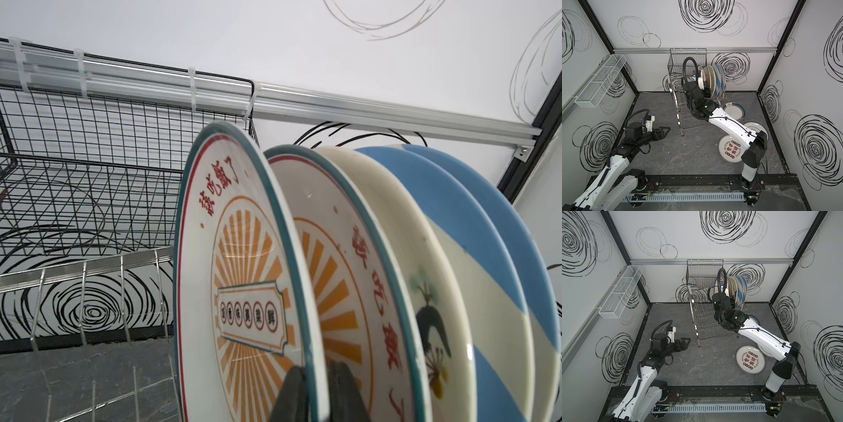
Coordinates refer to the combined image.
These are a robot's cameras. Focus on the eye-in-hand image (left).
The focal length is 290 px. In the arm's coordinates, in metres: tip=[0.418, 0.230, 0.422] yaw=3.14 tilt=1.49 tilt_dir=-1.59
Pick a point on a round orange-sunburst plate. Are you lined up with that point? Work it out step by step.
Round orange-sunburst plate: pixel (242, 267)
Spot straight below the gripper: (313, 377)
Error right in the image: about -0.036 m
Error up in the image: about 0.067 m
Image right, in the arm's axes = (cos(yaw), sin(yaw)) = (cos(3.14), sin(3.14)) = (-1.000, 0.002)
Image up, in the arm's axes = (-sin(yaw), cos(yaw)) = (-0.002, -1.000)
Move = error right * image right + error up * image up = -0.036 * (-1.000, 0.002) + 0.067 * (-0.002, -1.000) = (0.036, -0.067) m
Target = tip + move = (0.418, 0.230) + (0.036, -0.067) = (0.454, 0.163) m
Length of the move = sqrt(0.036^2 + (-0.067)^2) = 0.076 m
Lined up (within 0.02 m)? 0.076 >= 0.02, so no
